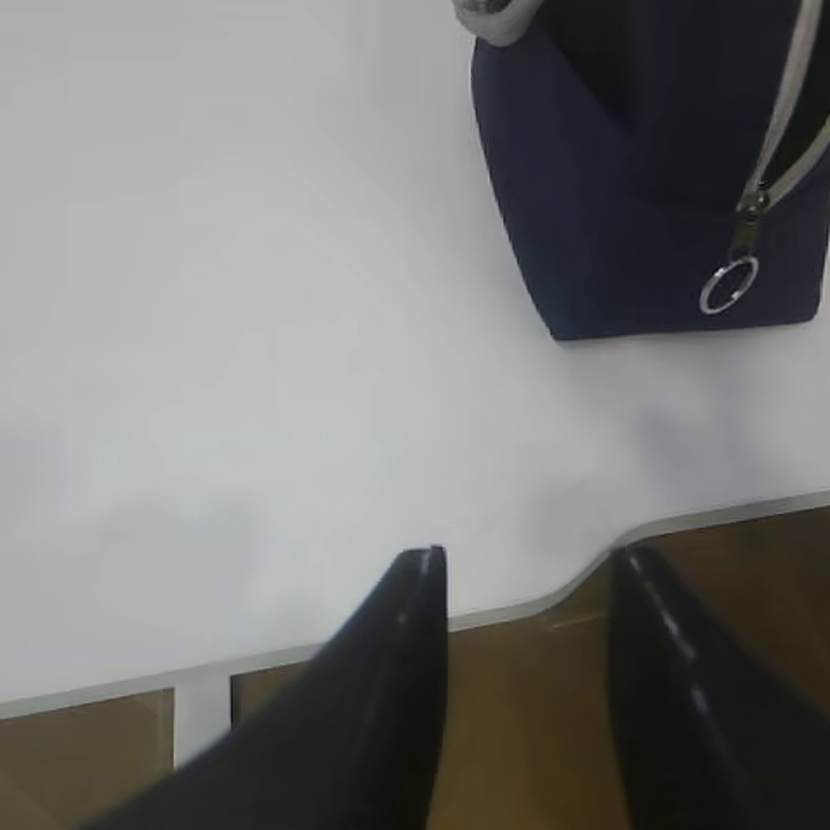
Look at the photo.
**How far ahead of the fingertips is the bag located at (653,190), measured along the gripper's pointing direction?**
22 cm

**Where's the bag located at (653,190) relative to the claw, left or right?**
Right

